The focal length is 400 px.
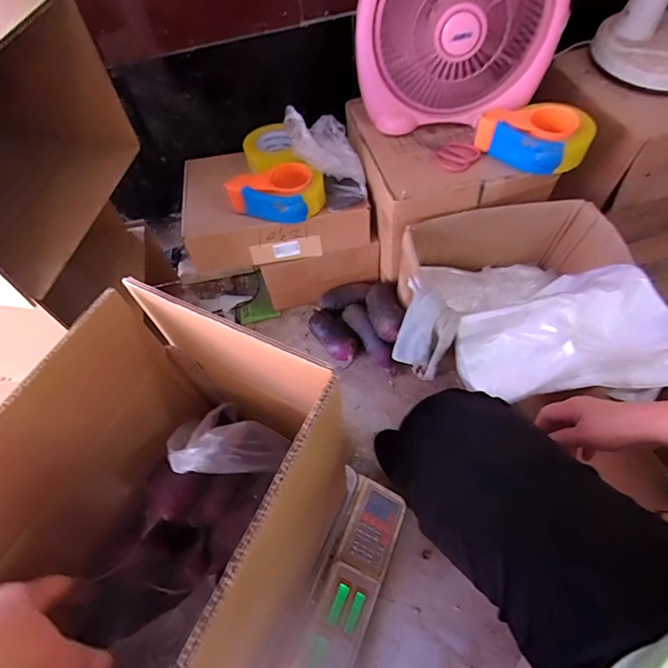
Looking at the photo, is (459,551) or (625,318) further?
(625,318)

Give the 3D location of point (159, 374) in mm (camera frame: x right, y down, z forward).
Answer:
(-181, 42, 418)

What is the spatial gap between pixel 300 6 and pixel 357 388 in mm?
719

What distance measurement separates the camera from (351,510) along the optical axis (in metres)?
0.634

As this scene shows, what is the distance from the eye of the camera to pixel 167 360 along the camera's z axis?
41.8 centimetres

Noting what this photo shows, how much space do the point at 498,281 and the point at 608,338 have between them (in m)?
0.224

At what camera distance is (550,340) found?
1.942ft

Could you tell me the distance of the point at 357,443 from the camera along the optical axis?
769 mm

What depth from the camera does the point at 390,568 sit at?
654 millimetres

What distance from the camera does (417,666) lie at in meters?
0.594

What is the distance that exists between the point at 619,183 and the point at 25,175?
1021mm

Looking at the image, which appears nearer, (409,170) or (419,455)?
(419,455)

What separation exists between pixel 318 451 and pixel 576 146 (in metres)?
0.615

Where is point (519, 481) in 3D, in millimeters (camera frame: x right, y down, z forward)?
(170, 136, 370)

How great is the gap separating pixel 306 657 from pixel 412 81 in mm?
922

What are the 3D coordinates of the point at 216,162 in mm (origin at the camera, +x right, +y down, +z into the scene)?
(-246, -360, 845)

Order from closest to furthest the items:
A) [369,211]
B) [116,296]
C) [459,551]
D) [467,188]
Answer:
[116,296] → [459,551] → [467,188] → [369,211]

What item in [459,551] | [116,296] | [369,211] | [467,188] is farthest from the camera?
[369,211]

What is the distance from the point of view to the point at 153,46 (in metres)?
0.877

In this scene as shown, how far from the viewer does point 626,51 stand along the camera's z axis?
0.706 meters

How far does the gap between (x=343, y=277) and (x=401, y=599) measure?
1.968 feet

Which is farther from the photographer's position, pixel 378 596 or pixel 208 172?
pixel 208 172

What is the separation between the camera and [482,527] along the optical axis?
0.373 meters
